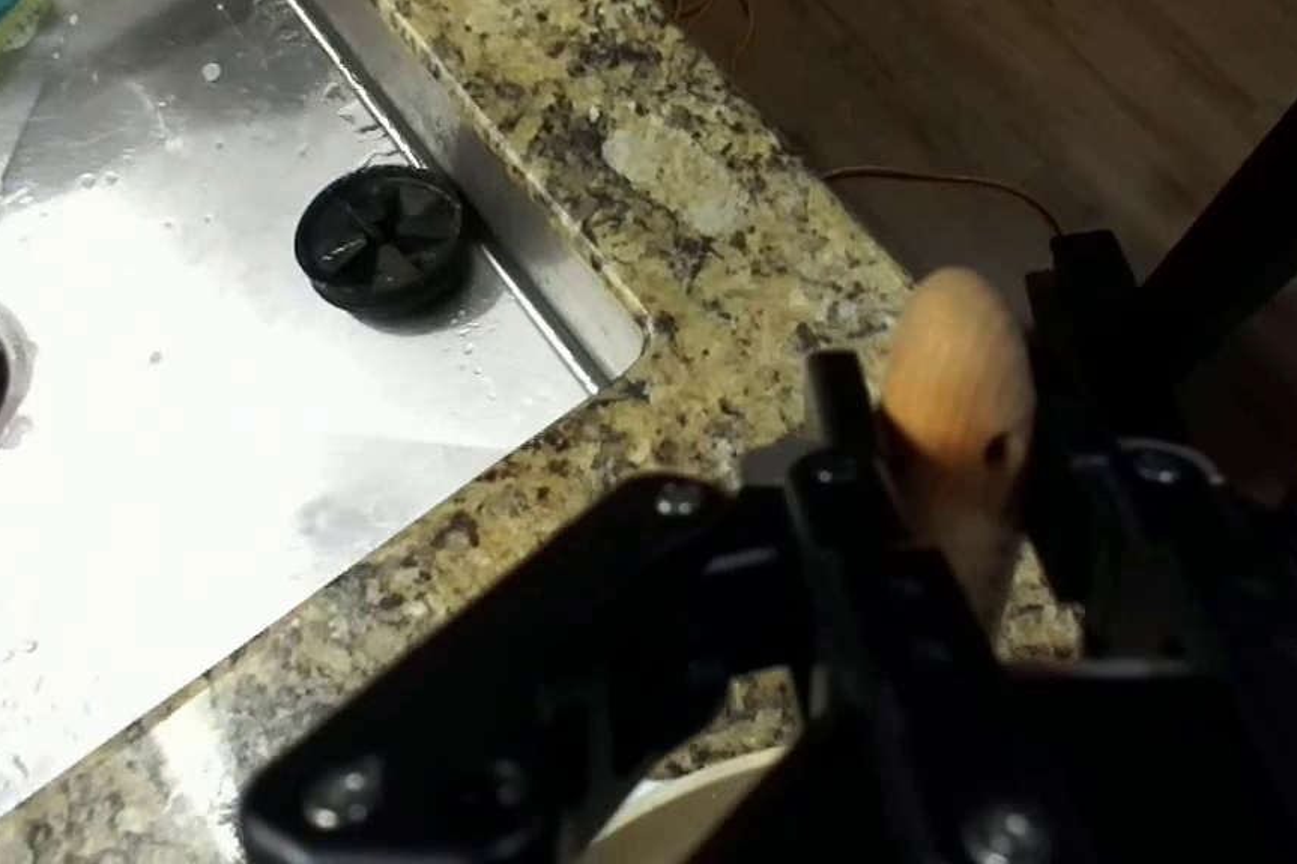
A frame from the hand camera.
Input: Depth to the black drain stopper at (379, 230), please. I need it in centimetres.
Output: Looks like 56 cm.
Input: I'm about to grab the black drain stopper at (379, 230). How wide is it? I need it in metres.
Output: Approximately 0.08 m.
